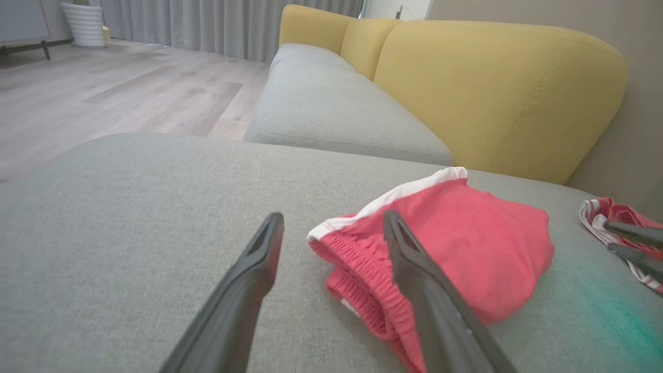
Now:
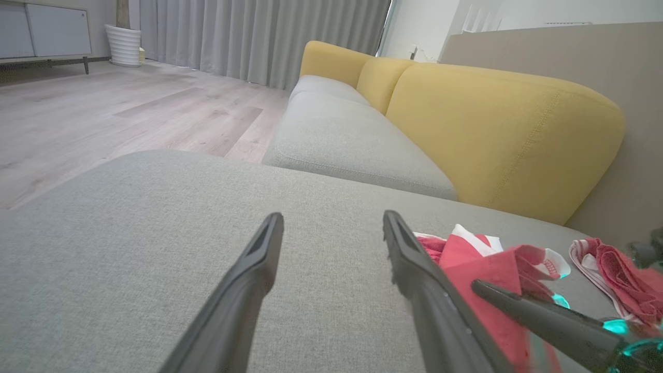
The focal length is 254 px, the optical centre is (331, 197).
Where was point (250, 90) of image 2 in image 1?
[228, 65]
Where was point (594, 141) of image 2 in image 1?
[597, 93]
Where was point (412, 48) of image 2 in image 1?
[397, 7]
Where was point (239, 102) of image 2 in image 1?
[216, 78]
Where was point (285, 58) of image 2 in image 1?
[261, 26]
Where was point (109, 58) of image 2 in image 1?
[70, 40]
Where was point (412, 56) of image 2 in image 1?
[397, 15]
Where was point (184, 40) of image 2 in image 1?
[150, 14]
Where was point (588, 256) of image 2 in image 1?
[599, 216]
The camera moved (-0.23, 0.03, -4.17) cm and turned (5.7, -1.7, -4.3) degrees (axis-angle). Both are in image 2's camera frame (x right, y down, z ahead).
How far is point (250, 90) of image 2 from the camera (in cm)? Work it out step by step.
In image 1: (228, 65)
Lens distortion: small
Corrected for the turn = (228, 65) rotated by (-5.7, 1.7, 4.3) degrees = (250, 90)
Shift in x = 250 - 250 = 0 px, too small to triangulate
Depth ≈ 297.1 cm
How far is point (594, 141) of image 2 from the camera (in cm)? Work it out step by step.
In image 1: (597, 93)
Lens distortion: too large to triangulate
Depth ≈ 59.3 cm
